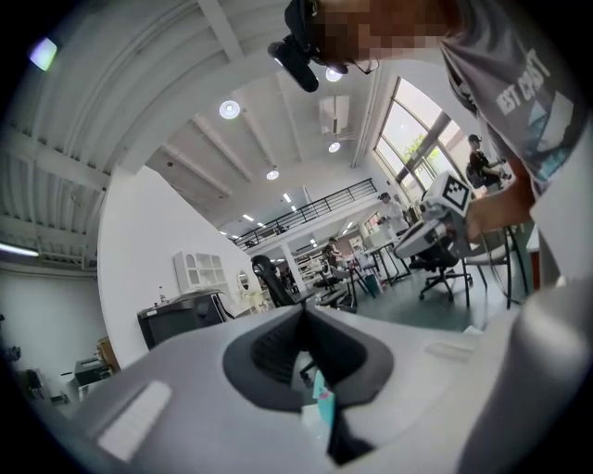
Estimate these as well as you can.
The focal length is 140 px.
- Does the camera see the surface at (258, 164) at a greater distance than the surface at (384, 130)? Reply YES or NO.
= YES.
- Has the surface at (268, 297) got more than 190 centimeters of space between it and the camera? Reply YES or NO.
= YES.
- Which object, the surface at (201, 155) or the surface at (367, 154), has more distance to the camera?
= surface at (367, 154)
- At what distance from the camera does the surface at (261, 249) appear (centimetres)?
= 667
- Depth to the surface at (396, 168), please. Answer in centimetres.
= 491
